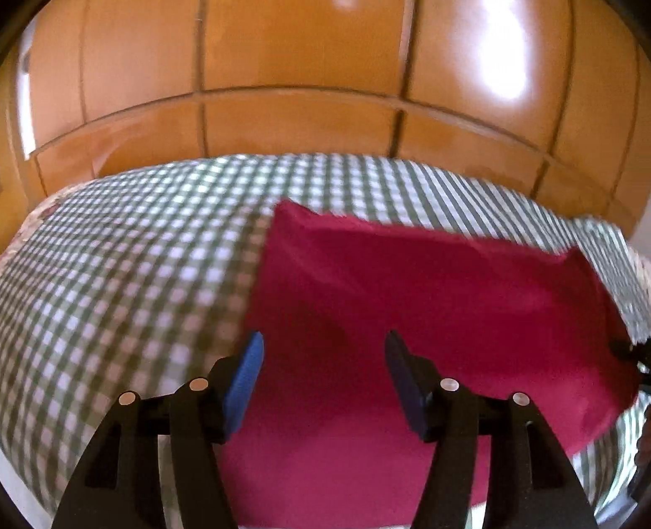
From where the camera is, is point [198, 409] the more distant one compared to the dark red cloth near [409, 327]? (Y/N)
N
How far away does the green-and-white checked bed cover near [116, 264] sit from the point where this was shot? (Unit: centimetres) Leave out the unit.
21.2
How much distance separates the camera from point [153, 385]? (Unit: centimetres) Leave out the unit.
13.5
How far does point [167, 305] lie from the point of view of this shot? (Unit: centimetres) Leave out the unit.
18.7
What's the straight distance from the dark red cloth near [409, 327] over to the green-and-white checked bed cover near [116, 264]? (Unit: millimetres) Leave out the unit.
296
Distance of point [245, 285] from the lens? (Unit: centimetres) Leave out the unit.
21.2
